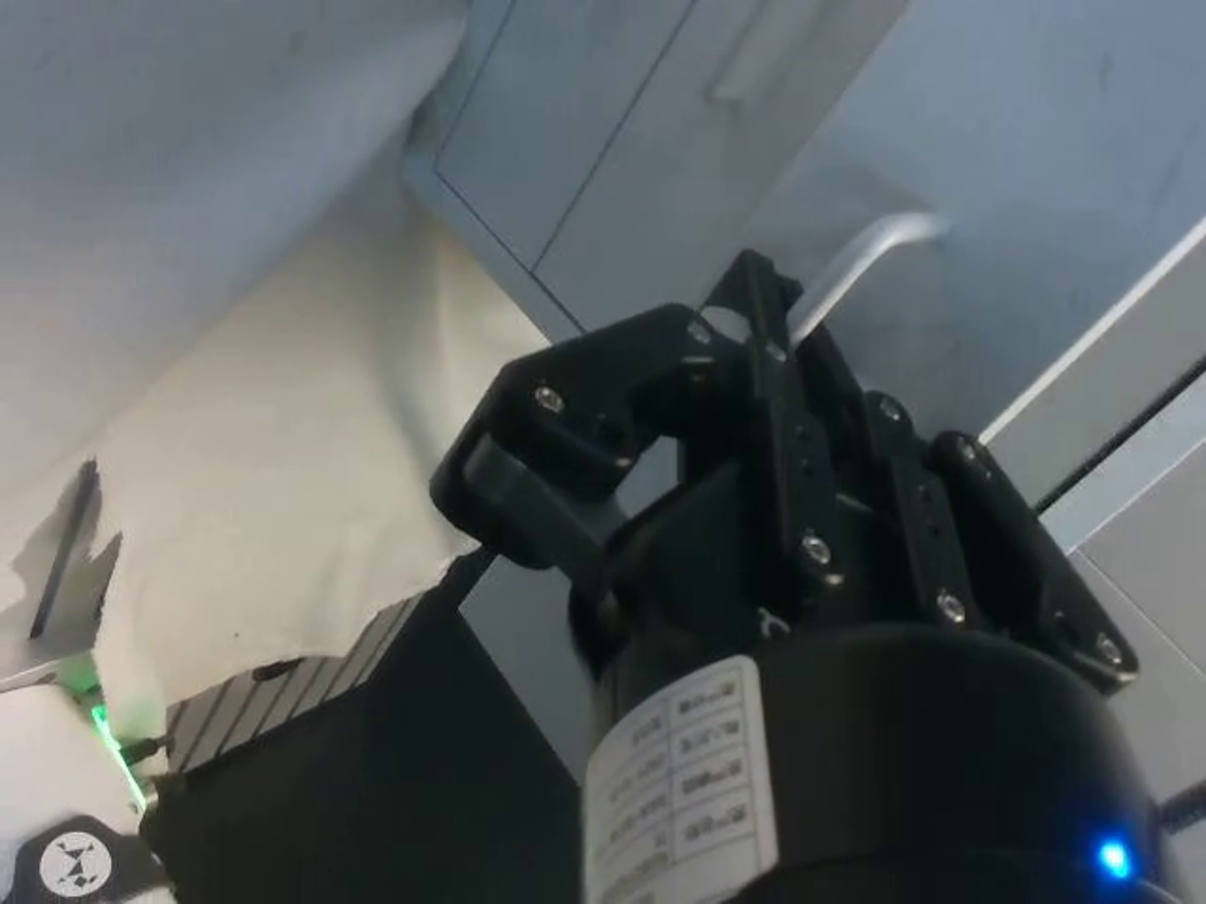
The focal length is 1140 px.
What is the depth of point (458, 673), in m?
1.221
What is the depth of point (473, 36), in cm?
51.6
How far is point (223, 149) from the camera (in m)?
0.472
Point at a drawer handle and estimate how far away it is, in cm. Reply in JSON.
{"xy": [773, 29], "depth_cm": 42.6}
